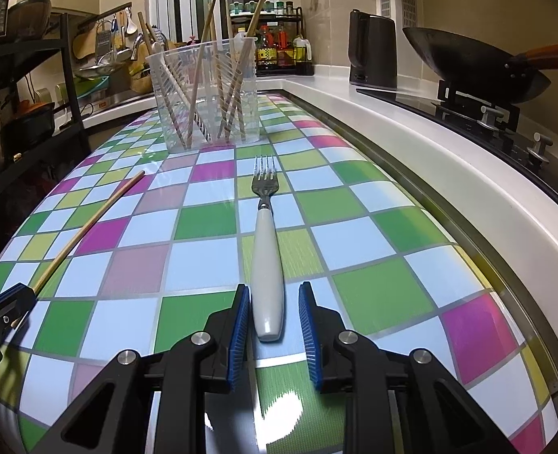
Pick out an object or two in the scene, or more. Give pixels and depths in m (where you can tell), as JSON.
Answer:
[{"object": "wok", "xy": [475, 64]}, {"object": "white-handled fork", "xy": [267, 250], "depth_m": 0.150}, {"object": "white counter ledge", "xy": [455, 157], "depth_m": 0.157}, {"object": "container", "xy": [204, 100], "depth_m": 0.301}, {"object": "black kettle", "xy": [372, 56], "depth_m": 0.552}]

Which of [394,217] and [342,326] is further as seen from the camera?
[394,217]

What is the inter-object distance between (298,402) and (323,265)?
0.271 feet

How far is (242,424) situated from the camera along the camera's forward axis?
0.256 feet

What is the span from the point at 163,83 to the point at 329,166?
0.832 feet

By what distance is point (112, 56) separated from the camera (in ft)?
3.01

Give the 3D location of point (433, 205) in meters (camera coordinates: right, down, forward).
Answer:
(0.136, -0.020, 0.188)

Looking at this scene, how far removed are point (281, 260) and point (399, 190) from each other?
0.14 metres

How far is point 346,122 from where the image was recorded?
352 millimetres

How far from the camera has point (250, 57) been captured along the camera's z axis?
0.27 meters

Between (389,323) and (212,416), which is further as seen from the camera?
(389,323)

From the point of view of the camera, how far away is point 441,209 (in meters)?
0.18

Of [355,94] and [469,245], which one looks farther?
[355,94]

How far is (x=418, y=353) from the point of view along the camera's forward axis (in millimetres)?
66

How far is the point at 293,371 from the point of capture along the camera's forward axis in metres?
0.10

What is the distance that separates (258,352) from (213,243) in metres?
0.09

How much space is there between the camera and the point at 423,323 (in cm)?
10.8

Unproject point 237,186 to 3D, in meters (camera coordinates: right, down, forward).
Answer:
(-0.040, -0.040, 0.236)
